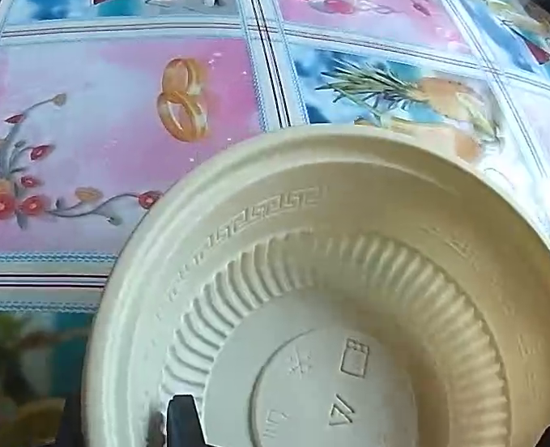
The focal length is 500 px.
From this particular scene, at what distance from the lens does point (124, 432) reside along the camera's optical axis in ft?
0.300

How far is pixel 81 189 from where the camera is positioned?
0.176 metres

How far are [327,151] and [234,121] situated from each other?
0.248ft

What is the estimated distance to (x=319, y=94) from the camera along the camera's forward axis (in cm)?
23.0

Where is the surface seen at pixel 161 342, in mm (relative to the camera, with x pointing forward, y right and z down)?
(125, -29, 31)

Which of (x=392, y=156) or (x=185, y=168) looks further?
(x=185, y=168)

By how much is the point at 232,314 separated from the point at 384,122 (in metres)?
0.127

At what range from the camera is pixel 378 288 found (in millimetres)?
164

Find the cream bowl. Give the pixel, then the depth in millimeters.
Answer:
(347, 364), 156 millimeters

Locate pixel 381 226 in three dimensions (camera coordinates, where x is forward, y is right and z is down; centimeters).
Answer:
(16.0, 3.5, 0.0)

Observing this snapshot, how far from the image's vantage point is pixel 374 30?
0.899 feet

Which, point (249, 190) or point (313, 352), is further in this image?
point (313, 352)

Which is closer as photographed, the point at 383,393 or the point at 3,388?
the point at 3,388

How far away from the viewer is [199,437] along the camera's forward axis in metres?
0.094

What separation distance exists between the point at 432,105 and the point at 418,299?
0.124 m

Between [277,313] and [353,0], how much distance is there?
0.219 metres

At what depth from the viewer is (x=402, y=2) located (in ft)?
0.994

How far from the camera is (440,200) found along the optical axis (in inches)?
6.11
